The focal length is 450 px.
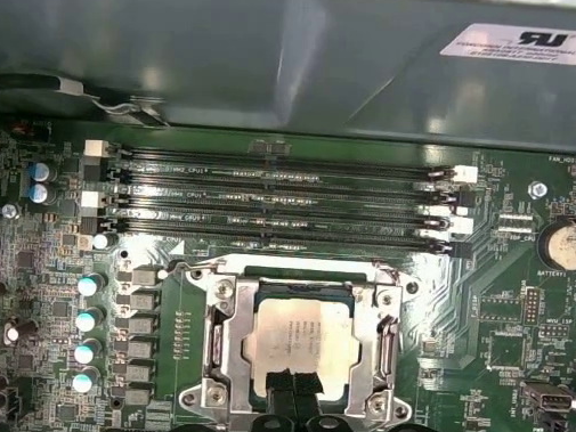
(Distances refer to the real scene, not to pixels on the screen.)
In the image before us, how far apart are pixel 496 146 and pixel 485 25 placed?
5.28 inches

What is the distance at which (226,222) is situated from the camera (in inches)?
7.75

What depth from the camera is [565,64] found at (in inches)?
3.91

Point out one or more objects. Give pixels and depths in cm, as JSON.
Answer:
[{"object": "metal-framed socket", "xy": [220, 334], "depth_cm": 19.3}]

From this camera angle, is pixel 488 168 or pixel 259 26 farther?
pixel 488 168

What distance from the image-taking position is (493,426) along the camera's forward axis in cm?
20.8

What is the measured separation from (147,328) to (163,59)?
11.8 cm

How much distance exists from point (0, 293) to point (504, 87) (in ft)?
0.68

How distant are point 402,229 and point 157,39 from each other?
13.4 cm

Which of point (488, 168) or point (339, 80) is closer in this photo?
point (339, 80)

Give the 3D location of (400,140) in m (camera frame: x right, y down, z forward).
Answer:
(0.046, -0.031, 0.188)

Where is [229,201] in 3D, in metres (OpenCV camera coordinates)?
(-0.026, -0.006, 0.196)

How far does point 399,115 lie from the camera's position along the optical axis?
0.521 feet

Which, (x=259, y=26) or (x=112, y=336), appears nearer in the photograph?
(x=259, y=26)

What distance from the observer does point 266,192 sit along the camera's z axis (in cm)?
19.7

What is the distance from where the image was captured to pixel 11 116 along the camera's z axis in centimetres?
18.8

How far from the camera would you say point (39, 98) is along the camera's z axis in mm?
162

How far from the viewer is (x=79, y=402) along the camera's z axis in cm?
19.6
